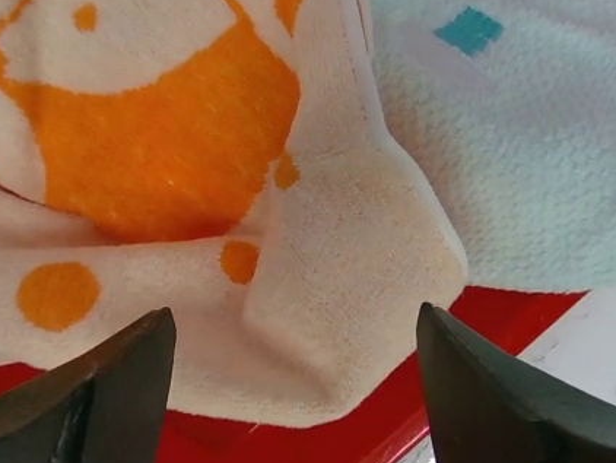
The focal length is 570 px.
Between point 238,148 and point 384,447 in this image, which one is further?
point 384,447

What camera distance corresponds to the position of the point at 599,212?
186 millimetres

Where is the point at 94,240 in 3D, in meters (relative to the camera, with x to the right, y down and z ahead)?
(-0.081, 0.003, 0.216)

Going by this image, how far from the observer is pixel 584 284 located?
0.202m

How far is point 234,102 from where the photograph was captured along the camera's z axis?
19.7cm

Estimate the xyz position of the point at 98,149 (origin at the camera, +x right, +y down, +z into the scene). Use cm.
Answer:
(-7.5, -2.9, 20.4)

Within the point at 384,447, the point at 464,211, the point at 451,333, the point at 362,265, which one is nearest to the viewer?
the point at 451,333

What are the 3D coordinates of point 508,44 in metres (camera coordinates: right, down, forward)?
(0.067, -0.062, 0.193)

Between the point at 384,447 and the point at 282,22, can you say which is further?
the point at 384,447

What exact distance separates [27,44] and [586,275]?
20.5cm

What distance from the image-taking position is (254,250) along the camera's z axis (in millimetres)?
209

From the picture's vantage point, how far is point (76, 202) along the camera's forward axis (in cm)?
21.2

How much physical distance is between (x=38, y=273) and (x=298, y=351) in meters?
0.092

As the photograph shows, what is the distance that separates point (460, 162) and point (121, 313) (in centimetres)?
12.4

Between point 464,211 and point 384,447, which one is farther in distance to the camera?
point 384,447

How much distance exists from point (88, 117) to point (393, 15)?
11.0cm

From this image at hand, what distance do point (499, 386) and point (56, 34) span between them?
0.569ft

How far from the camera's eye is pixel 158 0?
7.41 inches

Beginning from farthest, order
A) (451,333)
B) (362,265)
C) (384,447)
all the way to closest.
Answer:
(384,447), (362,265), (451,333)

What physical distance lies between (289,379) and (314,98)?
0.292ft

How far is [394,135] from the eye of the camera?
0.193 meters

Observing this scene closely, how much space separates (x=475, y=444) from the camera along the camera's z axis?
0.327ft

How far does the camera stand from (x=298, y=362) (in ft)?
0.602
